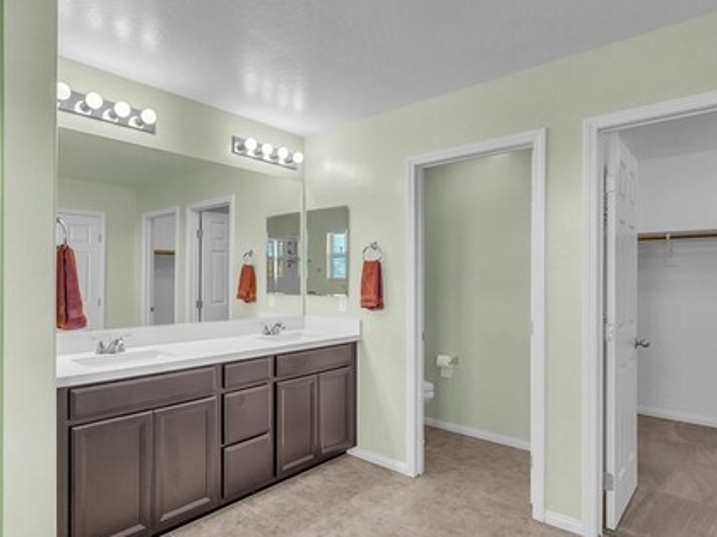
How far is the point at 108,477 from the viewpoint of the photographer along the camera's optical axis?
1947 millimetres

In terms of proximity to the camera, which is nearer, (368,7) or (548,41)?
(368,7)

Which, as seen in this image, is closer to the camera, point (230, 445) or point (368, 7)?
point (368, 7)

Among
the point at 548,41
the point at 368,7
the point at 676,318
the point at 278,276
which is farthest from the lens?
the point at 676,318

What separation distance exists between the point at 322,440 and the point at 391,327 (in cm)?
90

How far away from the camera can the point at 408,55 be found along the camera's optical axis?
2.55 meters

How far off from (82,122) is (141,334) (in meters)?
1.20

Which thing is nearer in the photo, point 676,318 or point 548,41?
point 548,41

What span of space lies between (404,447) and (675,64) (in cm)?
252

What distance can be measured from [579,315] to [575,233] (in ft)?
1.38

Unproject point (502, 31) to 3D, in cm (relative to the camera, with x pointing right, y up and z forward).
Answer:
(65, 110, 235)

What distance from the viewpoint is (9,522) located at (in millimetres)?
1497

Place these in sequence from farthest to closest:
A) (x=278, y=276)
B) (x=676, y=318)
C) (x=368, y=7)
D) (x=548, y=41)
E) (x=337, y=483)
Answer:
(x=676, y=318) > (x=278, y=276) > (x=337, y=483) > (x=548, y=41) > (x=368, y=7)

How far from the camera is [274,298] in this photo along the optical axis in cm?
357

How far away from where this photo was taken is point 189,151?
2903 mm

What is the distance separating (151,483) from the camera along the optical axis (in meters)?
2.12

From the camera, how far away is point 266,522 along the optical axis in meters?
2.40

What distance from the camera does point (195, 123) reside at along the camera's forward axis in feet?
9.67

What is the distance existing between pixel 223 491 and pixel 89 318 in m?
1.20

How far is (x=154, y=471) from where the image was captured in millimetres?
2132

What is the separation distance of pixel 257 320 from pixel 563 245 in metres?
2.05

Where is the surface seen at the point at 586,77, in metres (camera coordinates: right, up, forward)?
(1.13, 0.96, 2.60)

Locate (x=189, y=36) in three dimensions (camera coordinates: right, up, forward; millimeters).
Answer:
(-807, 1088, 2193)
